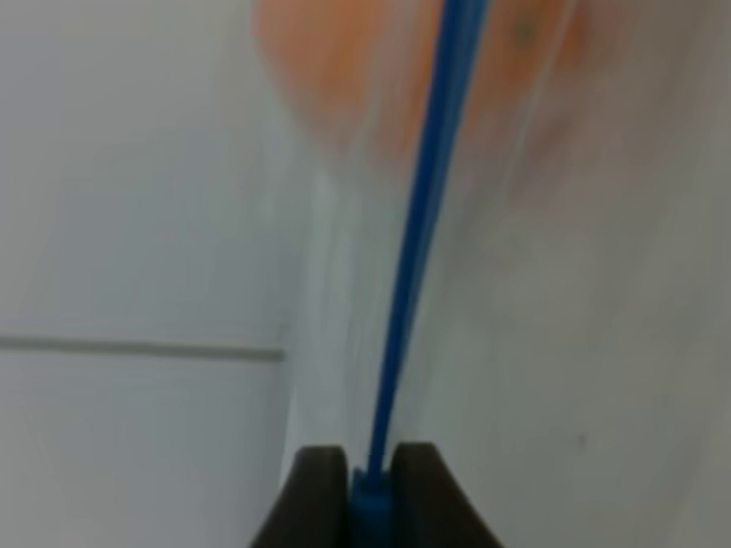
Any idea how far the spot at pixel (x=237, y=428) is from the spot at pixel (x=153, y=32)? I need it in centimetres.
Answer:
About 15.5 cm.
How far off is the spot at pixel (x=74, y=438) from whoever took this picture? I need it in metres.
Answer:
About 0.341 m.
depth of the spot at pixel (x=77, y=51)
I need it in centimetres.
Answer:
About 27.7 cm.
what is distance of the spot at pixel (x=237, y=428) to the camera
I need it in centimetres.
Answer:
About 34.8 cm.
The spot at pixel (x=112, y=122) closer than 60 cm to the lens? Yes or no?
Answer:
Yes.
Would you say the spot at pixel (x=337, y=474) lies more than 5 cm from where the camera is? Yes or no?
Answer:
Yes.
